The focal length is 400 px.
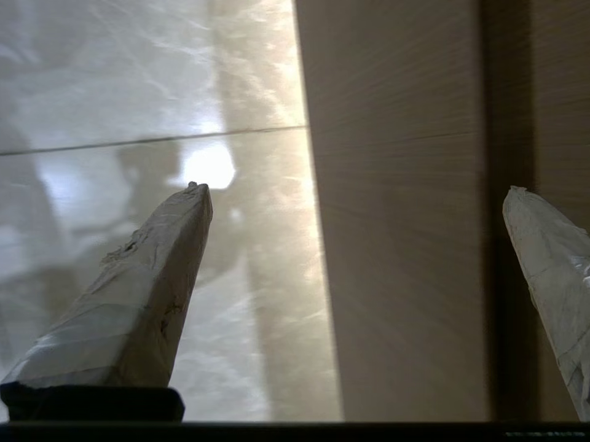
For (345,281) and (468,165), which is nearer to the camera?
(468,165)

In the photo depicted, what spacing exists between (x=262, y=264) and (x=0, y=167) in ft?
1.20

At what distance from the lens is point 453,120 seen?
179 mm

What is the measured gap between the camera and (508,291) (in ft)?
0.54

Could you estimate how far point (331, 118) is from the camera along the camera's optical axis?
33.7 centimetres

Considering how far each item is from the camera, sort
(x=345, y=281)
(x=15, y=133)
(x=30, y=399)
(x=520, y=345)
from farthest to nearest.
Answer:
(x=15, y=133)
(x=345, y=281)
(x=520, y=345)
(x=30, y=399)

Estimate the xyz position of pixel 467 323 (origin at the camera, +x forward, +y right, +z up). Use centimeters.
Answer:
(19.7, 8.8, -5.3)

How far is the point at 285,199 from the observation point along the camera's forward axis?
2.054ft

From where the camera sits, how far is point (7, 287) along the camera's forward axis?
1.842 ft

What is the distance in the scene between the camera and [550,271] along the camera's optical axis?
3.56 inches

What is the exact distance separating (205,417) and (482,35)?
659 mm

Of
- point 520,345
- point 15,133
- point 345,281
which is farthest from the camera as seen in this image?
point 15,133

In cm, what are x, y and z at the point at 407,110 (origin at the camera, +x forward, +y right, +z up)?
(21.8, 6.2, 6.2)

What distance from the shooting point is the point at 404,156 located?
0.23 metres

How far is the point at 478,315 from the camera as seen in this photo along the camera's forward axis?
0.19 m

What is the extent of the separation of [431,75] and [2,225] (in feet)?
1.91

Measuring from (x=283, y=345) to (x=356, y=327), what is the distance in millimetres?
321

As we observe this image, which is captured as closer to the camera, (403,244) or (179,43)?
(403,244)

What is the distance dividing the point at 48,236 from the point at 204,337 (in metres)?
0.26

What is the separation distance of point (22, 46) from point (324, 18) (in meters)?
0.43

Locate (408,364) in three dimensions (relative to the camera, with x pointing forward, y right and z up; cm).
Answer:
(26.9, 7.8, -10.0)

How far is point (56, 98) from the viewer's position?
21.50 inches

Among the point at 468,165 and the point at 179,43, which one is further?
the point at 179,43
